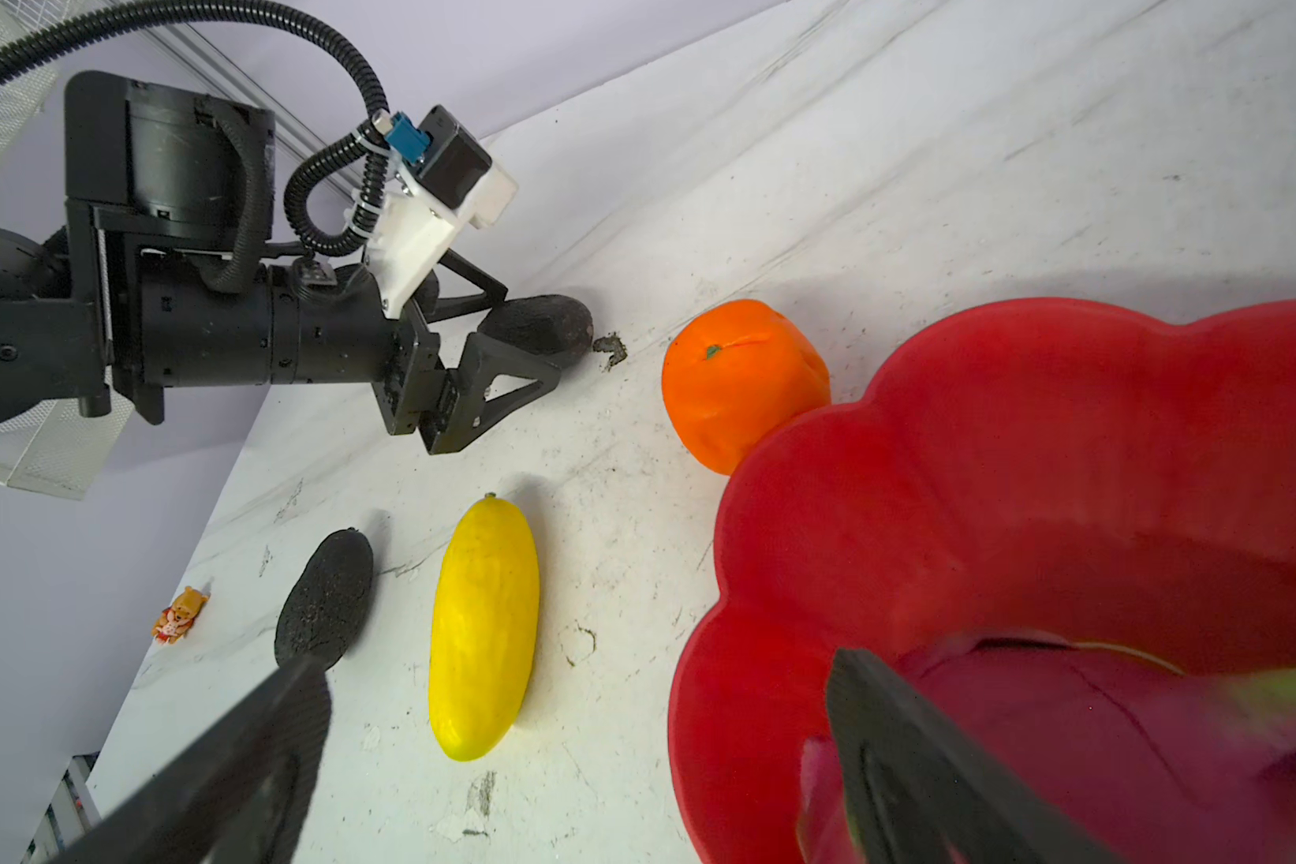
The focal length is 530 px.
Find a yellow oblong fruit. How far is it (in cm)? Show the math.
Location: (488, 577)
Opposite edges: (432, 624), (536, 632)
Size in the image = √((536 - 432)² + (632 - 624)²) = 104 px
Real size ≈ 5.4 cm
Depth = focal length × real size / size in the image = 530 × 5.4 / 104 = 27.5 cm
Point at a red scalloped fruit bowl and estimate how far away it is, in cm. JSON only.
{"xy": [1077, 468], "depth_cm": 18.7}
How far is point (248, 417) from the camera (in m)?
0.694
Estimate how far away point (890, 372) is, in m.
0.200
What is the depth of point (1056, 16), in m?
0.274
